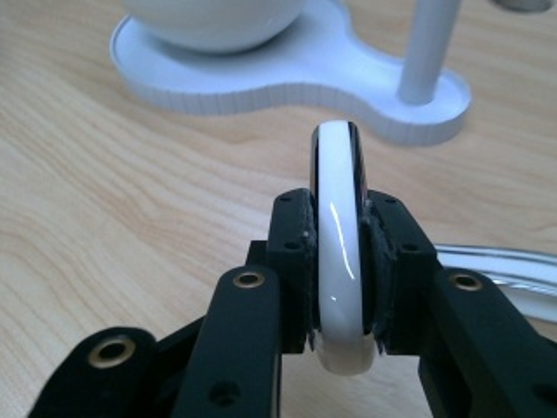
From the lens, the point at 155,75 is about 24.0 centimeters away.
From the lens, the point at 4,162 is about 22.1 centimeters away.
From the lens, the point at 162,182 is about 20.1 centimeters away.
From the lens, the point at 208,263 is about 16.7 centimeters away.
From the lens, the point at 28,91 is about 26.6 centimeters away.
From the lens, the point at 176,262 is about 16.9 centimeters away.
